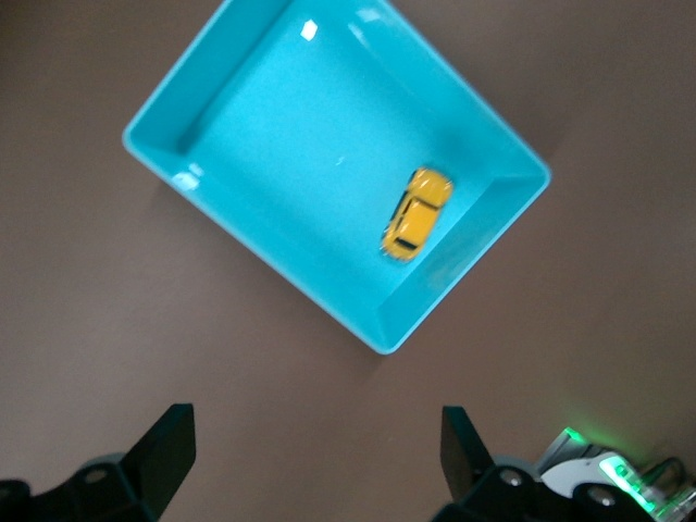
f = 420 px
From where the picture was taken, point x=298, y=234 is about 492 millimetres away.
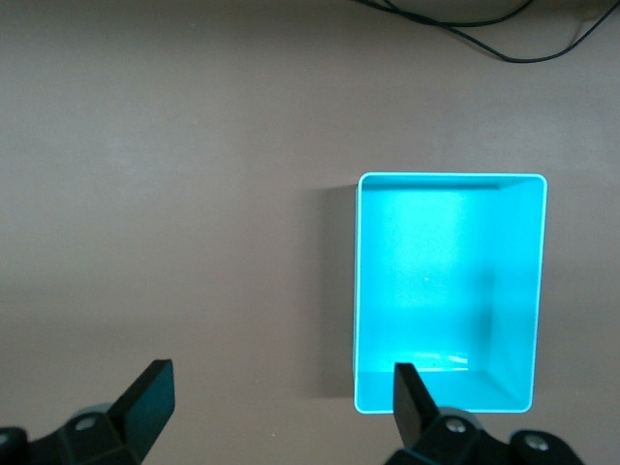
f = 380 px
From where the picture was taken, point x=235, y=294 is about 588 millimetres away.
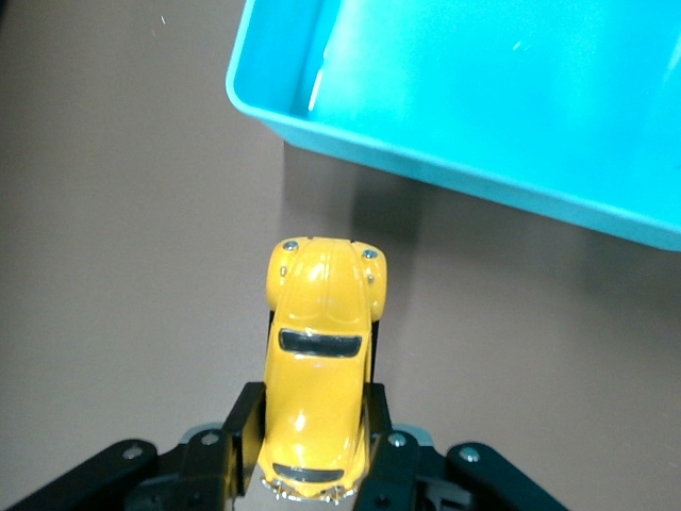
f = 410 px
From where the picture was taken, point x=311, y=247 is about 162 millimetres away.
